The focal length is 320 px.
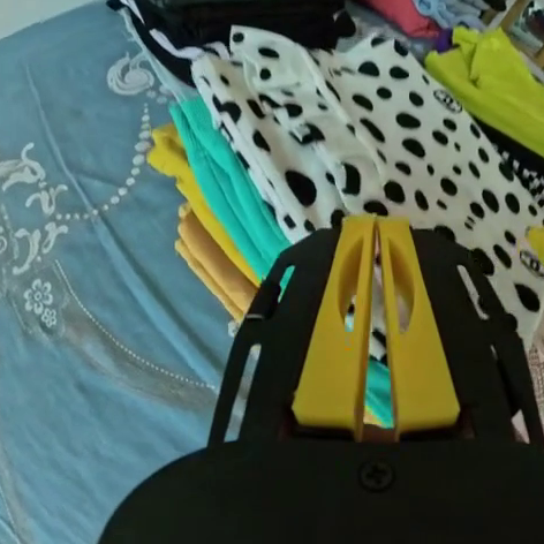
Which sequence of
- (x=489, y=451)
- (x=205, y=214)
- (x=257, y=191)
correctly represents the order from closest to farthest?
(x=489, y=451), (x=257, y=191), (x=205, y=214)

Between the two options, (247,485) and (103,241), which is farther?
(103,241)

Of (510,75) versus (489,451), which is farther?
(510,75)

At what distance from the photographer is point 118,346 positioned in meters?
0.351

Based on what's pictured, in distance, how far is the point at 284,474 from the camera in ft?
0.176

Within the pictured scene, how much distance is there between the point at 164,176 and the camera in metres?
0.442

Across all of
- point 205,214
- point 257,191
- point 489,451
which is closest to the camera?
point 489,451

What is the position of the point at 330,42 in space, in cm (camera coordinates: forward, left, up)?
(52.9, -8.6, 44.9)

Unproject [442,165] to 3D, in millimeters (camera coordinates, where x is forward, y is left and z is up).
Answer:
(296, -177, 114)

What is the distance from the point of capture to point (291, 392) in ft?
0.236

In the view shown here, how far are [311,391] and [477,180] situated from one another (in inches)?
13.41

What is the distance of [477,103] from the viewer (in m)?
0.398

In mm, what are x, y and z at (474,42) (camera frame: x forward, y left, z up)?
(450, -378, 469)

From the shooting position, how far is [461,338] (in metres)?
0.070

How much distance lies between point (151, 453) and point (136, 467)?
0.082 ft

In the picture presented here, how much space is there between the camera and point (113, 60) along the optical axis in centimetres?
54.9

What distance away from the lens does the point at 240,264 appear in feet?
1.137

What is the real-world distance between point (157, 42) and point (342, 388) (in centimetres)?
64.2

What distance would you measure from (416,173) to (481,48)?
0.435 meters

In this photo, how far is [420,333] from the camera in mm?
74

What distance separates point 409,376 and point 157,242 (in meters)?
0.382

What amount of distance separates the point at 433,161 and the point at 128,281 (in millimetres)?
373
